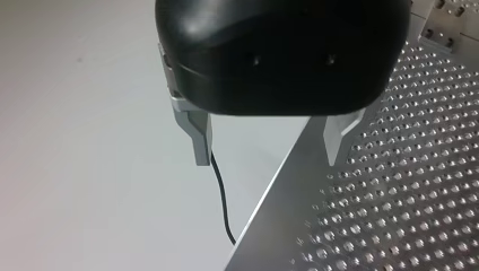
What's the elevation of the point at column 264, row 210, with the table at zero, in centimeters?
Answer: 0.0 cm
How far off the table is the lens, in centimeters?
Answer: 32.8 cm
